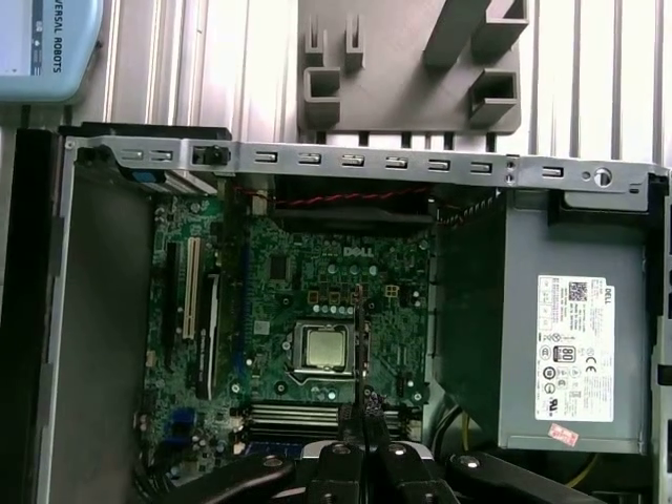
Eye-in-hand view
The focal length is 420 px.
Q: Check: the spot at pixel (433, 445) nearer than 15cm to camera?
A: no
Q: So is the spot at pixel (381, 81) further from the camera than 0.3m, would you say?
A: yes
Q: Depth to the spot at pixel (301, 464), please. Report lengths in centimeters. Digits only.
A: 11.0
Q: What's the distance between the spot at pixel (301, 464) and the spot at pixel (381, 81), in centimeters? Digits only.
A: 35.2
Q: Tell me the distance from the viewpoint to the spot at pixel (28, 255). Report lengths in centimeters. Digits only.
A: 20.8
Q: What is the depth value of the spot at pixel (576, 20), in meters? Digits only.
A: 0.392
